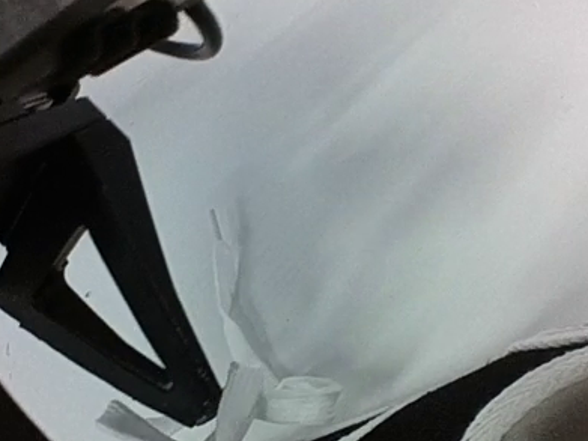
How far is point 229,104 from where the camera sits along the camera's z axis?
0.973 ft

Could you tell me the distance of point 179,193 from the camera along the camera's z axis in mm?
268

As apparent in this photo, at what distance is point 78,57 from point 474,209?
173 millimetres

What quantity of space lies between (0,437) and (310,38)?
0.288 meters

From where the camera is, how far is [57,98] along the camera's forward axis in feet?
0.408

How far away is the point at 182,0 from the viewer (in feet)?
0.244

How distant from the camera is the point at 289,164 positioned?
253 millimetres

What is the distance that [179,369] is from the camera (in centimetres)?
12.5

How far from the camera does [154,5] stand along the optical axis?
7.0 centimetres

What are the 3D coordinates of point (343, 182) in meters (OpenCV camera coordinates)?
(0.022, -0.017, 0.235)

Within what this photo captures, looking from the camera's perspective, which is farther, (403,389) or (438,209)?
(438,209)

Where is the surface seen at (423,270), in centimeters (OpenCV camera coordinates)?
(5.1, 1.9, 19.7)

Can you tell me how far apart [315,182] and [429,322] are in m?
0.088

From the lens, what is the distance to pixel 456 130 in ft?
0.759

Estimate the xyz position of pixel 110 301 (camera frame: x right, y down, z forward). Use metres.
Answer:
(-0.091, 0.039, 0.243)

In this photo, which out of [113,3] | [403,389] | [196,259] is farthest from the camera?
[196,259]

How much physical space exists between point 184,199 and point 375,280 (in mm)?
114

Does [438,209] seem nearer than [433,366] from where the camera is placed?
No

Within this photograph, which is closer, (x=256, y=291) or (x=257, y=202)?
(x=256, y=291)

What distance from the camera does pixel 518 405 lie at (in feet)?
0.318

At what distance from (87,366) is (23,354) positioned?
0.473 feet

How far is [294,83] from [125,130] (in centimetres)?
11.4

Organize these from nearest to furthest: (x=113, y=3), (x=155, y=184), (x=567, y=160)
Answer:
(x=113, y=3), (x=567, y=160), (x=155, y=184)
